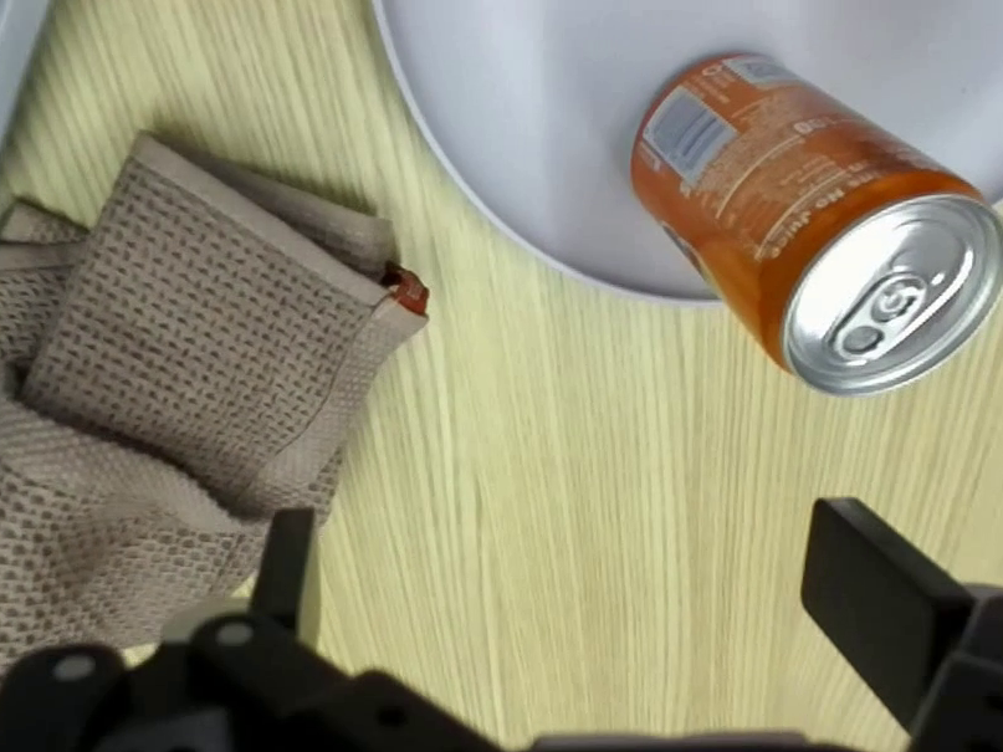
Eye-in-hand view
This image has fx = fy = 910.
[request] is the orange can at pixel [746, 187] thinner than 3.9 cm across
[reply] No
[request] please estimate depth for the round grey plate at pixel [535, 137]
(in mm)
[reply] 279 mm
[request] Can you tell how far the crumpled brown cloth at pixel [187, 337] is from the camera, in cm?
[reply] 26.5 cm
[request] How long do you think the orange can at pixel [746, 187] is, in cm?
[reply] 11.1 cm
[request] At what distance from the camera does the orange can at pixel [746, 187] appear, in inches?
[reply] 9.0 in
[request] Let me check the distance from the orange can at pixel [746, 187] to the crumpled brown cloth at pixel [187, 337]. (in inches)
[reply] 6.2 in
